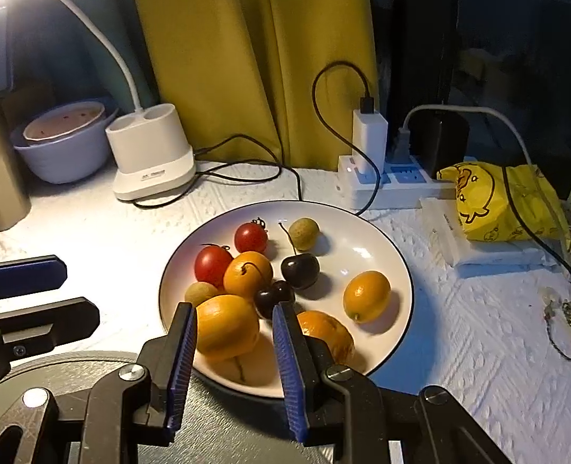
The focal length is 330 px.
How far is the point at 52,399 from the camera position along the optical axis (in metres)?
0.059

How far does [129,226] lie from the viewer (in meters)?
0.308

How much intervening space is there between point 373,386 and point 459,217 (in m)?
0.256

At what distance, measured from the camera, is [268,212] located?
11.26 inches

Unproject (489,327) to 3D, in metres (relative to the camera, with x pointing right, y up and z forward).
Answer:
(0.165, -0.074, 0.214)

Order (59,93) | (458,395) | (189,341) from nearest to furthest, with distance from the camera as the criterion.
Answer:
(189,341), (458,395), (59,93)

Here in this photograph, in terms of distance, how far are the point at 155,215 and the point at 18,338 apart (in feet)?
0.822

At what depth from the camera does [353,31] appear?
0.856ft

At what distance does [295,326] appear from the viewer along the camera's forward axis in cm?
10.5

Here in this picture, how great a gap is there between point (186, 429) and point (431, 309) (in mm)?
193

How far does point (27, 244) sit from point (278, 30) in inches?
13.92

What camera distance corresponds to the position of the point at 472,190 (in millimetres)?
261

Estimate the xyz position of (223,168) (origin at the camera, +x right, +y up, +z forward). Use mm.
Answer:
(-77, 79, 396)

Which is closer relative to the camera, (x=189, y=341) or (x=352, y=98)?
(x=189, y=341)

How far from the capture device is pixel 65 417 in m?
0.057

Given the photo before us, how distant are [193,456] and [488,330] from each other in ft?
0.736

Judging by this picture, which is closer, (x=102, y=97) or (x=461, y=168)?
(x=461, y=168)

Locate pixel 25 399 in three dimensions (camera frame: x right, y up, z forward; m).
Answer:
(-0.062, -0.043, 0.054)

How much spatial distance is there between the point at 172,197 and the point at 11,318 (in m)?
0.276

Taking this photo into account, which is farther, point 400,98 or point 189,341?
point 400,98

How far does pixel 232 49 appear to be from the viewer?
0.968ft

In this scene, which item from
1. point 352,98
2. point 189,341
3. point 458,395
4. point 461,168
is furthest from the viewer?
point 352,98

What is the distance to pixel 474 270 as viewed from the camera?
0.258m
